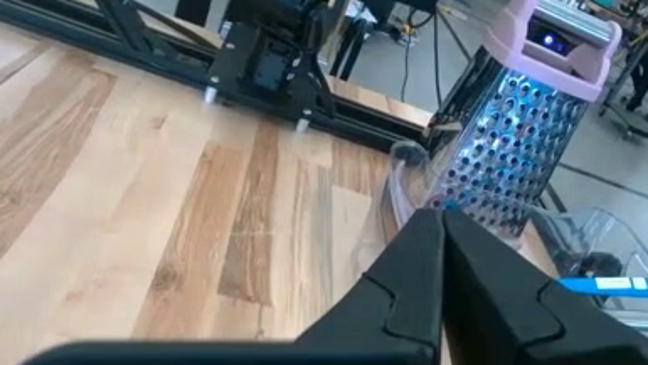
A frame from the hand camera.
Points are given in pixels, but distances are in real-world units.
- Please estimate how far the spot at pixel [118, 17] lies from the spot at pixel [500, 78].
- Approximately 39.8 centimetres.
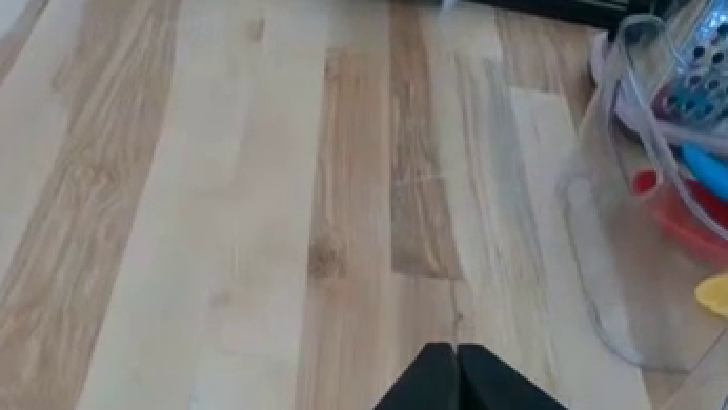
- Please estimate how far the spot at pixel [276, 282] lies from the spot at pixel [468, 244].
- Approximately 11.1 centimetres.
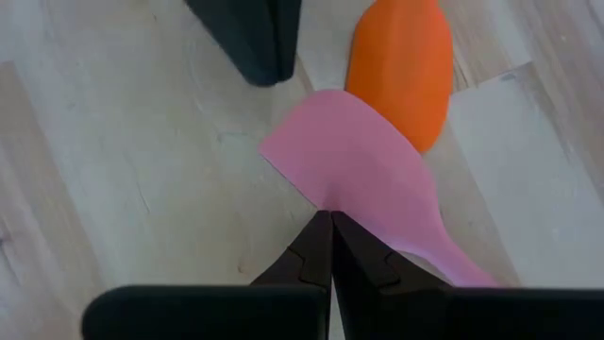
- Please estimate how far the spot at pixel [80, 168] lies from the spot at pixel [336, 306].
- Approximately 10.3 centimetres.
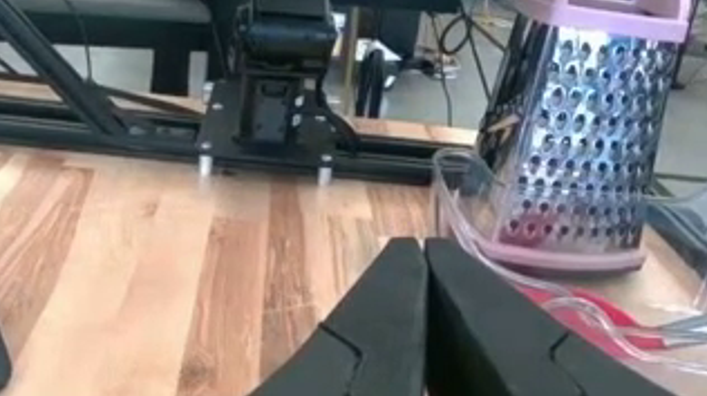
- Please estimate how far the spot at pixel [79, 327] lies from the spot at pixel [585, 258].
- Approximately 36.2 centimetres.
